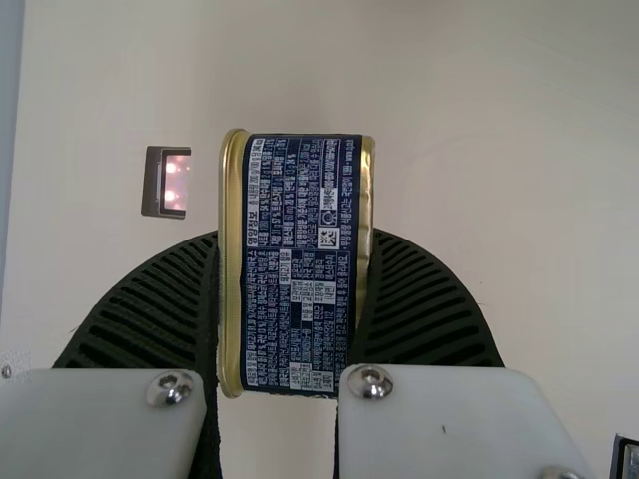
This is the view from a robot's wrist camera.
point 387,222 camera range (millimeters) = 277
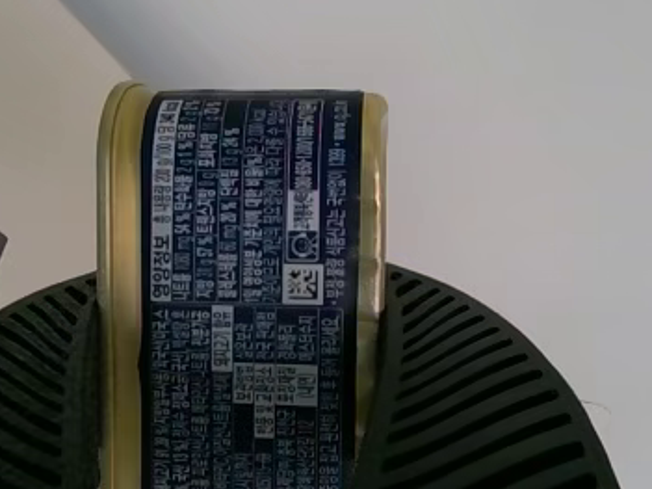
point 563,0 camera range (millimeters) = 560
